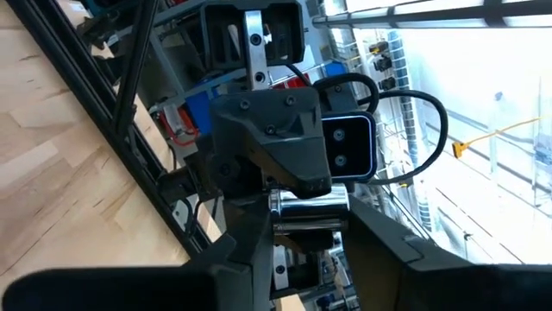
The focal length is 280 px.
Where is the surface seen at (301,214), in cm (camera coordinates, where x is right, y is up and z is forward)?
(0.8, -1.9, 9.2)

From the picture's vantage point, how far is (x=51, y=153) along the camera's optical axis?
0.336m

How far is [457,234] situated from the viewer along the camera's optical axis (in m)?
3.797

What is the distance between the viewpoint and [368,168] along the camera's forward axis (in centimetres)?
19.8

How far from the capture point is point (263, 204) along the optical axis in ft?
0.310

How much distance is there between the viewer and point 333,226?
0.094 m

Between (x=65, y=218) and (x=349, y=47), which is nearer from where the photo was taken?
(x=65, y=218)

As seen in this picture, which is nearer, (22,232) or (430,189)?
(22,232)

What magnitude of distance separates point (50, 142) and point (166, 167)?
27.0cm

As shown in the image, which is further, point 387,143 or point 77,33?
point 387,143

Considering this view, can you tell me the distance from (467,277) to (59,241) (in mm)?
385

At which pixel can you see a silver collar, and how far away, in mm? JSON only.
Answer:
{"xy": [308, 207], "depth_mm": 93}

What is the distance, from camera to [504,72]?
7.968 ft

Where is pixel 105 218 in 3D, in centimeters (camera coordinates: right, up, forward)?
(-23.7, -8.5, 38.4)

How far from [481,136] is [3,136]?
364.9 centimetres

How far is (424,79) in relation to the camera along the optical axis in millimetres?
3636

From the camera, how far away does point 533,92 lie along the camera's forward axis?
2230 mm

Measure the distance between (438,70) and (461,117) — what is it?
618 millimetres
